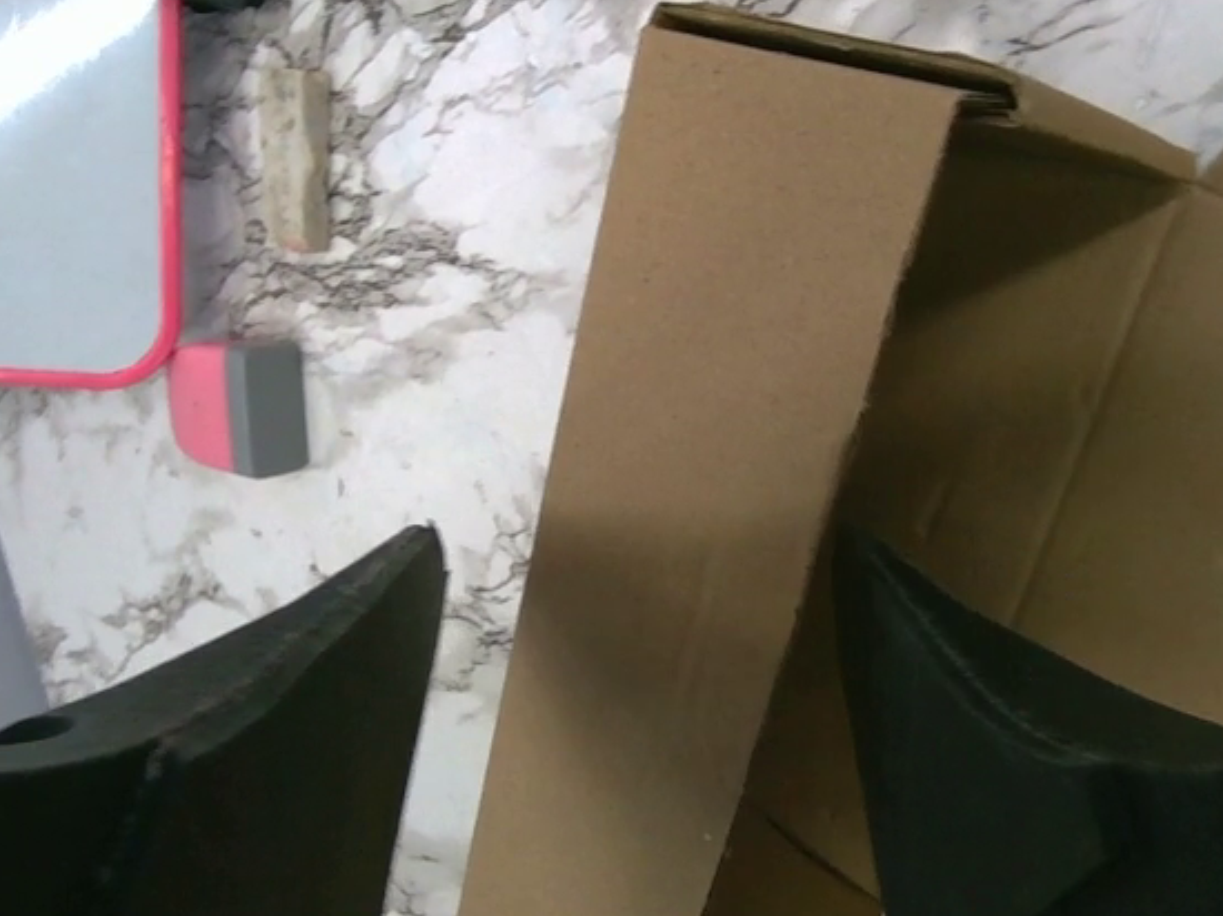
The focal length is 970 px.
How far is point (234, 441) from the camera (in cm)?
31.0
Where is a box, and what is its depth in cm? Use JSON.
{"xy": [1206, 407], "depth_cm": 17.6}
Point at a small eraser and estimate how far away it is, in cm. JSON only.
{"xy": [296, 92], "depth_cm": 28.4}
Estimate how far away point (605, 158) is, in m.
0.241
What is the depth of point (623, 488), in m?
0.132
